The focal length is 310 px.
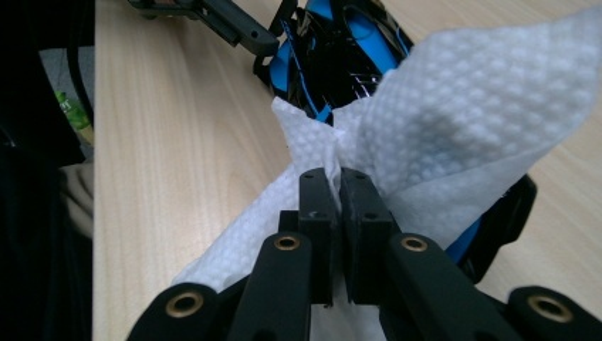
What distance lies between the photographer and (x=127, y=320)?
0.117m

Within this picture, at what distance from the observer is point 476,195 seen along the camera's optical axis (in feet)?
0.263

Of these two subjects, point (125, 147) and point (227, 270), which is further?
point (125, 147)

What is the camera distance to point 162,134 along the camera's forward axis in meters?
0.173

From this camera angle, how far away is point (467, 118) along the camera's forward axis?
0.238 feet

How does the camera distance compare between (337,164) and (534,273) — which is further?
(534,273)

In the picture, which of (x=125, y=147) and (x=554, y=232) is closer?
(x=554, y=232)

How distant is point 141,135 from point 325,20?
118 mm

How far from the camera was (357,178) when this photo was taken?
91 mm

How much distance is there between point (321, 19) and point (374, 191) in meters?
0.108

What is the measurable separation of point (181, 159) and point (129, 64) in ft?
0.332

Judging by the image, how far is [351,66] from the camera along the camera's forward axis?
0.149 metres

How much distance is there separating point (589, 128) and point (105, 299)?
244 mm

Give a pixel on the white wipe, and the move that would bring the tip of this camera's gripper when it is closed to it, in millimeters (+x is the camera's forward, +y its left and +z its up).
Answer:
(455, 121), offset (-38, -28, 18)

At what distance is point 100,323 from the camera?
11.7 centimetres

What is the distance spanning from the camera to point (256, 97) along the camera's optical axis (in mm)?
187

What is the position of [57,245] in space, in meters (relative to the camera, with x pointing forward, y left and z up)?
(0.223, 0.177, -0.055)

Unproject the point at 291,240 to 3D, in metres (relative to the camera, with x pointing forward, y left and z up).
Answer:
(0.068, 0.002, -0.015)
